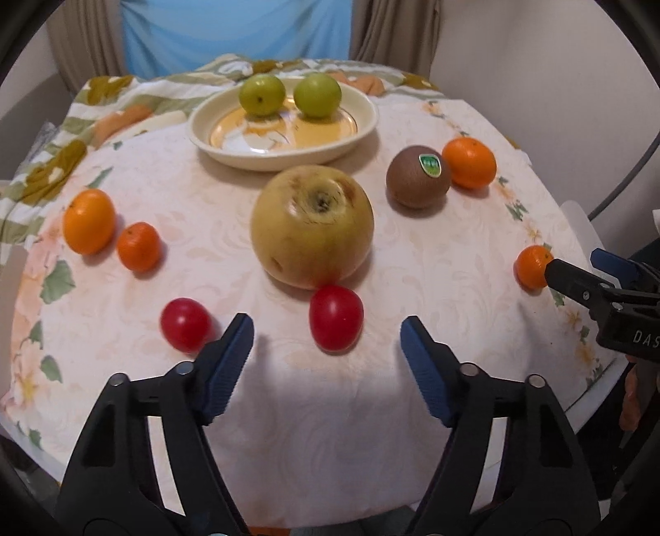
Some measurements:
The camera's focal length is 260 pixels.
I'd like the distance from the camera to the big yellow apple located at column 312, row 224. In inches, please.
about 4.6 inches
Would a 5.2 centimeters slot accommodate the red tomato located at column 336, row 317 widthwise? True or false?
true
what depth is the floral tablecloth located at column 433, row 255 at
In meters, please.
about 0.177 meters
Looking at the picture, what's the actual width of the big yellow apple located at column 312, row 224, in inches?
about 2.6 inches
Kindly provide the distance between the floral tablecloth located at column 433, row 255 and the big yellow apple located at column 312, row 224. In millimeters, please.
about 105 millimeters
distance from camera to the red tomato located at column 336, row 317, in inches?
about 4.9 inches
